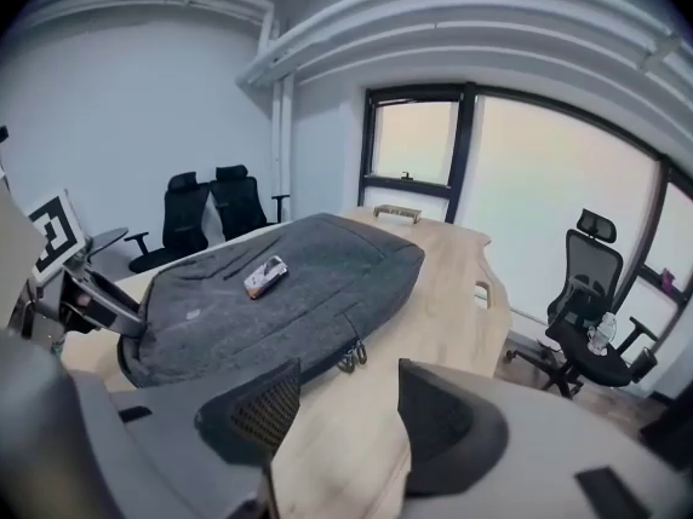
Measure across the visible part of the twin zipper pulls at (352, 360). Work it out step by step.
Real size ≈ 3.6 cm
Edges: (341, 370), (365, 349)
Size in pixels = √((365 − 341)² + (370 − 349)²) = 32 px
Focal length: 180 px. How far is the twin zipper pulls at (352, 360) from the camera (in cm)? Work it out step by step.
Depth = focal length × real size / size in pixels = 180 × 3.6 / 32 = 20.2 cm
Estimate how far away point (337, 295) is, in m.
0.225
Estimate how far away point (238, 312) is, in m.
0.209
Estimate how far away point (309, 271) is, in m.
0.264
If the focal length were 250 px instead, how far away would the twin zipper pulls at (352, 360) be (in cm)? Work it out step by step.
Depth = focal length × real size / size in pixels = 250 × 3.6 / 32 = 28.1 cm
